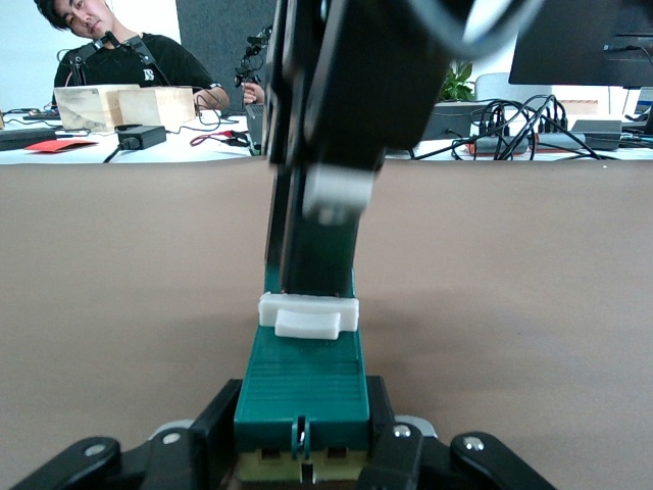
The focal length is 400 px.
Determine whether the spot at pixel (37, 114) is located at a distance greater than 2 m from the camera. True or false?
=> False
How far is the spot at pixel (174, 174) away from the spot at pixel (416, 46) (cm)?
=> 47.6 cm
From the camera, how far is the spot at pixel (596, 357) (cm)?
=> 18.5 cm
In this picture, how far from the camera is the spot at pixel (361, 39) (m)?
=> 0.099 m
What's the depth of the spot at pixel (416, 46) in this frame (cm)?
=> 10.0 cm
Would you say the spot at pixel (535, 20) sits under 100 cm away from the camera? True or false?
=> True
